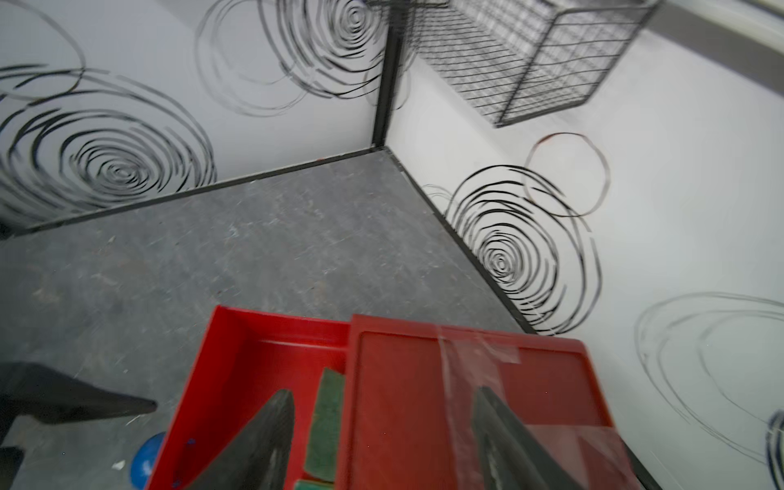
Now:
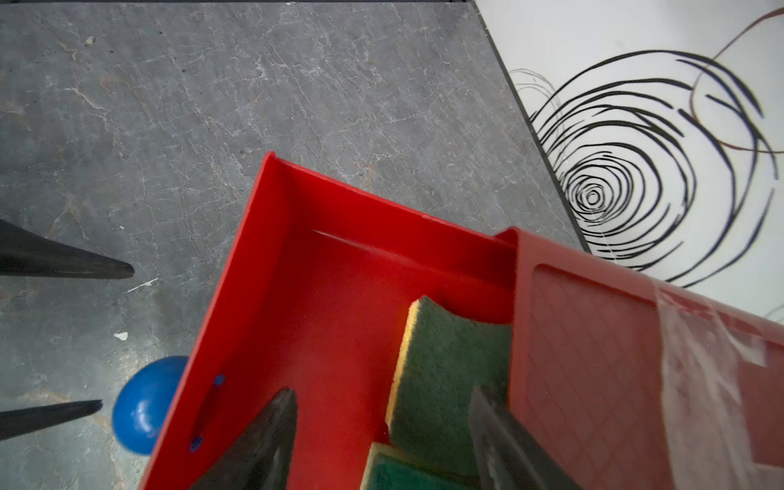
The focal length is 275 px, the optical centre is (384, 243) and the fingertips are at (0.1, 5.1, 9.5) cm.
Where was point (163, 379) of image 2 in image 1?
[155, 446]
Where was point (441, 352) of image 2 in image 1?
[336, 401]
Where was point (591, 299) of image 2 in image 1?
[399, 346]
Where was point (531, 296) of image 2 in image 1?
[357, 352]
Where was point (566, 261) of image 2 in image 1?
[379, 326]
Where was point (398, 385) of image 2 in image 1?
[310, 430]
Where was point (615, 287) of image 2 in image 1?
[411, 335]
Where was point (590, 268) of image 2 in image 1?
[394, 326]
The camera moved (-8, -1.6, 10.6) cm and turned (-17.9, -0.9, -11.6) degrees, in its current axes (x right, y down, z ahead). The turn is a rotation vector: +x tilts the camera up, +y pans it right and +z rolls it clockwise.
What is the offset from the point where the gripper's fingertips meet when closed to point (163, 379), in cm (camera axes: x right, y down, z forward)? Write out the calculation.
Match in image 1: (155, 446)
Lens distortion: small, but non-square pixels can throw off triangulation
Estimated depth ≈ 10.0 cm
Right of the camera ≈ -8.0 cm
Down from the camera ≈ 4.6 cm
From the fingertips = (right, down, depth) − fingertips = (-8.0, 4.6, 10.0) − (0.1, 5.1, 9.5) = (-8.1, -0.5, 0.5) cm
Would closing now pinch that exact spot? no
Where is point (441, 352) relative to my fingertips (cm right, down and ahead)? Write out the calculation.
Match in image 1: (336, 401)
Lens distortion: small
Corrected for the turn = (336, 401) rotated by (17.9, 0.9, 11.6) degrees = (326, 291)
Parallax in x = 326 − 441 = -115 px
Pixels from centre = 326 − 384 = -58 px
Depth = (focal length × move right − pixels from centre × move ahead) / parallax = (275 × (-8) − (-58) × 10.6) / (-115) = (-2200 − (-614.8)) / (-115) = -1585.2 / (-115) = 13.8 cm
Right of the camera ≈ 2.8 cm
Down from the camera ≈ 5.0 cm
From the fingertips = (right, down, depth) − fingertips = (2.8, 5.0, 13.8) − (0.1, 5.1, 9.5) = (2.7, -0.1, 4.3) cm
Would closing now pinch that exact spot? no
